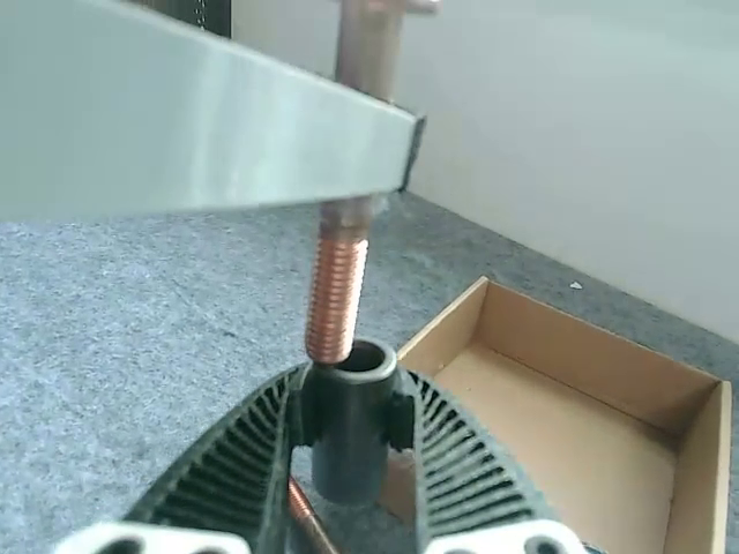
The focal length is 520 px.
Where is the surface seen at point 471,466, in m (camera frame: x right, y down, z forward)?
(0.015, 0.033, 0.089)

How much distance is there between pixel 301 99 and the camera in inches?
2.70

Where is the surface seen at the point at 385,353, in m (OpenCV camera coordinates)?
(0.000, 0.017, 0.116)

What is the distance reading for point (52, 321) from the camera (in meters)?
0.32

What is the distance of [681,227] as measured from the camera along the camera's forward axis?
0.41 meters

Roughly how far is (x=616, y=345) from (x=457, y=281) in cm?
15.2

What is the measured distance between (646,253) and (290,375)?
1.317ft

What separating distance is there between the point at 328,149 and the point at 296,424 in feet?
0.20

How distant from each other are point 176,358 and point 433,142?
1.135 ft

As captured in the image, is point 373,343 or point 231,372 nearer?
point 373,343

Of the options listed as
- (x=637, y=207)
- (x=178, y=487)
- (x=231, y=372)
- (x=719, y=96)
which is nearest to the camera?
(x=178, y=487)

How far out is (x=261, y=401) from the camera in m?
0.11

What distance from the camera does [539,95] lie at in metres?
0.45

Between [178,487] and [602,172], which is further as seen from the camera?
[602,172]

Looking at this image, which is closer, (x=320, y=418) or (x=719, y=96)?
(x=320, y=418)

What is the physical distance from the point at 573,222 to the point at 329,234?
0.41 meters

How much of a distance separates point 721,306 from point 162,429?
16.09 inches

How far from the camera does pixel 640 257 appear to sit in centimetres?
44.0

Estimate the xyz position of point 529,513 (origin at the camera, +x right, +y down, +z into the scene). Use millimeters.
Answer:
(22, 36, 80)

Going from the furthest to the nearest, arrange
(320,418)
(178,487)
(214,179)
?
(320,418) > (178,487) > (214,179)

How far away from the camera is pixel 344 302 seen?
0.11 meters

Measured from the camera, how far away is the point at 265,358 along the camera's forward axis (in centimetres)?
32.3

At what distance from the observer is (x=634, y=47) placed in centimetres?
39.2
